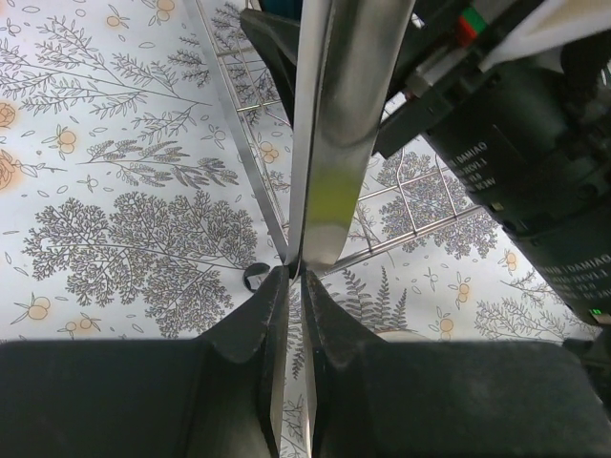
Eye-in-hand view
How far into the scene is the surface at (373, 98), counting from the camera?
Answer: It's roughly 8.8 cm from the lens.
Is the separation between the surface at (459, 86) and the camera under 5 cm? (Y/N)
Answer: N.
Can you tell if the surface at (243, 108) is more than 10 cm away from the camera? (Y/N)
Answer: Y.
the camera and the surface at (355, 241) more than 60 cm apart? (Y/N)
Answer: N.
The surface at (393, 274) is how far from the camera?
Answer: Depth: 31.4 cm.
